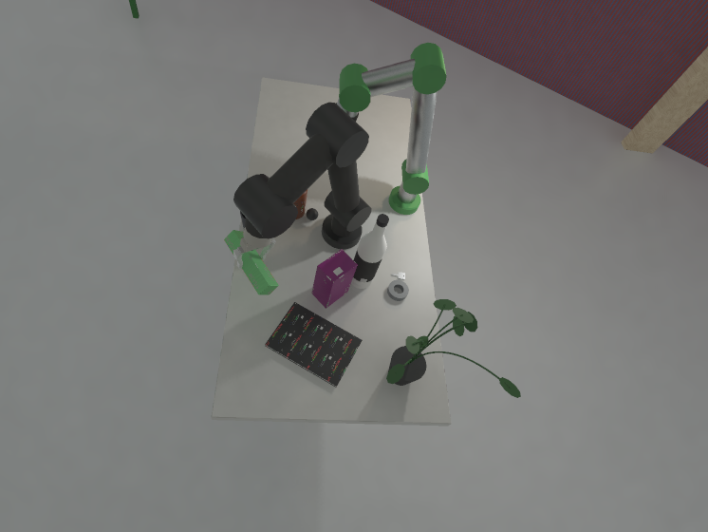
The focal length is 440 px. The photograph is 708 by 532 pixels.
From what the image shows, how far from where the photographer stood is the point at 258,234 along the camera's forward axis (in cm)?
100.2

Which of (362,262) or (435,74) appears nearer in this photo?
(435,74)

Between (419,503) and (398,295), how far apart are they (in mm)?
1058

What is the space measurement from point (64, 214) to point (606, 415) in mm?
2955

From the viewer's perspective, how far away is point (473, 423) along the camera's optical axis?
2067 mm

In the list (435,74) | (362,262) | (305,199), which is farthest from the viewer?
(305,199)

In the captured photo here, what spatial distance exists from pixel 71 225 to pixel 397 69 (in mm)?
1938

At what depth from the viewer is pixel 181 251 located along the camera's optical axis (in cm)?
226.4

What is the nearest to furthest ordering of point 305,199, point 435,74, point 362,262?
point 435,74, point 362,262, point 305,199

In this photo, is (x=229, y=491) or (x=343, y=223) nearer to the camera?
(x=343, y=223)

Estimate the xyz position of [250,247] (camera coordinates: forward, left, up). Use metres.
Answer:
(1.059, 0.252, 0.045)

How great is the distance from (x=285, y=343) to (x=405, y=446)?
41.60 inches

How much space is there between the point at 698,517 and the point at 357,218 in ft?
7.13

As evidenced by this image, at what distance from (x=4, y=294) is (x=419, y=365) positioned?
1960 millimetres

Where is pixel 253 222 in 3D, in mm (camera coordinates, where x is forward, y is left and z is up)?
(949, 217, 94)

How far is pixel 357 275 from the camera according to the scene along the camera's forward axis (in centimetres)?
128.2

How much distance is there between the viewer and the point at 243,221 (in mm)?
1283

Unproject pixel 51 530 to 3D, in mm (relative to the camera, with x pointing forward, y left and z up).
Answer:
(1575, 1097, -959)

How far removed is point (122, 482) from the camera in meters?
1.69

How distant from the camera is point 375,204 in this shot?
1524 mm

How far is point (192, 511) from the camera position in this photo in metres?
1.68

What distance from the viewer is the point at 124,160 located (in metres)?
2.50

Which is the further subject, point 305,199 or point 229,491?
point 229,491
